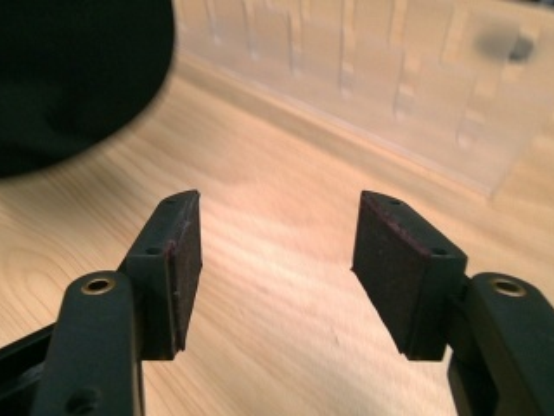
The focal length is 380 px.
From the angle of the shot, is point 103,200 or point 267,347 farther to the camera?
point 103,200

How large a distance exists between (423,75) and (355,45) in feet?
0.150

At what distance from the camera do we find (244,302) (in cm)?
19.7

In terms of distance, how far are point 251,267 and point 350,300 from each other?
0.180ft

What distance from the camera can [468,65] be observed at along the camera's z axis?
0.683 ft

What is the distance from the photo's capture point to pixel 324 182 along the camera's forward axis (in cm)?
24.4

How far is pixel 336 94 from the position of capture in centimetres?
27.5

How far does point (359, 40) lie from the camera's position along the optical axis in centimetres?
23.7

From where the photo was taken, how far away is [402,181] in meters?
0.245

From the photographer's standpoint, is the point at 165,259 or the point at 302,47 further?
the point at 302,47

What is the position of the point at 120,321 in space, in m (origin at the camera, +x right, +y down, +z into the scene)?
(-0.025, 0.018, 0.058)

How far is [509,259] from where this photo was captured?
213mm

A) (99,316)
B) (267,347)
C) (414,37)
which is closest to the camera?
(99,316)

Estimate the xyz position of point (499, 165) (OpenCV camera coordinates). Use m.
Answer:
(0.133, -0.025, 0.235)

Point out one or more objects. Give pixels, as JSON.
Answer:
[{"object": "bag", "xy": [12, 78]}, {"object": "clear plastic ribbed strip", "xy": [402, 96]}]

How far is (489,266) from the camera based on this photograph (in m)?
0.210

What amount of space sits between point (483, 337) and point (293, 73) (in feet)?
0.818
